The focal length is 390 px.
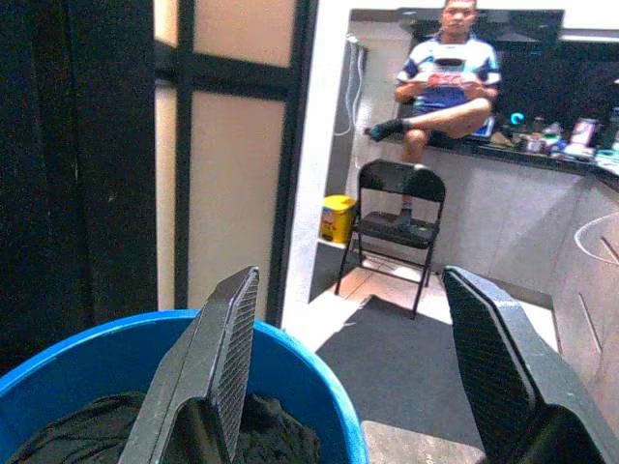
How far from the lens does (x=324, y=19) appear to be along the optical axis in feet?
3.460

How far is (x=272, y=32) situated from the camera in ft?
3.171

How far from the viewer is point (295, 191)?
1.146 m

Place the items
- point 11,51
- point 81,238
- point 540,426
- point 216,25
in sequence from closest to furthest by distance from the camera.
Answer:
1. point 540,426
2. point 11,51
3. point 81,238
4. point 216,25

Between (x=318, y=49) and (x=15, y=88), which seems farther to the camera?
(x=318, y=49)

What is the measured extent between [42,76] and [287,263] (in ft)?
3.034

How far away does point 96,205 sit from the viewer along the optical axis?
0.405 m

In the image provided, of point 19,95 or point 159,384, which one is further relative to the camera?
point 19,95

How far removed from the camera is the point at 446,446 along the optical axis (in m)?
1.093

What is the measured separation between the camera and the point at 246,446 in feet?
1.144

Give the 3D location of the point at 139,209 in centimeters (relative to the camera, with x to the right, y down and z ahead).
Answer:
(-20.0, -2.2, 45.7)

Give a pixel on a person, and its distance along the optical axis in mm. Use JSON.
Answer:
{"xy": [447, 72], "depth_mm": 1828}

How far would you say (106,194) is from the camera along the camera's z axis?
413 mm

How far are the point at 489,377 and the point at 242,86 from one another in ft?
3.236

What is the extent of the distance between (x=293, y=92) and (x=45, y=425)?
0.904 metres

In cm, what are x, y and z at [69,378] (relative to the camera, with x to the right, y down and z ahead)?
(-21.9, 13.7, 35.4)

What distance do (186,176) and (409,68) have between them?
56.33 inches

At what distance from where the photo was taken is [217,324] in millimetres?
80
